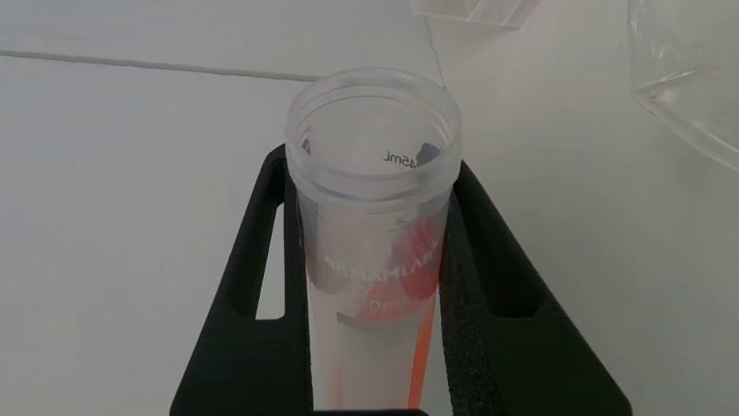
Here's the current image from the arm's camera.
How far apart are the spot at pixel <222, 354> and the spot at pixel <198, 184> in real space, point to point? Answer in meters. About 0.266 m, straight-line.
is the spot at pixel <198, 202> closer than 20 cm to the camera No.
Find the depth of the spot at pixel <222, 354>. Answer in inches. Its depth is about 2.9 in.
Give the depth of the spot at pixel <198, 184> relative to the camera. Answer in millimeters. It's roughly 321 mm from the lens.
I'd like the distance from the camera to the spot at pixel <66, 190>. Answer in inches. It's roughly 11.4 in from the lens.
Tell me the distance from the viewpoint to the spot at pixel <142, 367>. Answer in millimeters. About 273 mm.
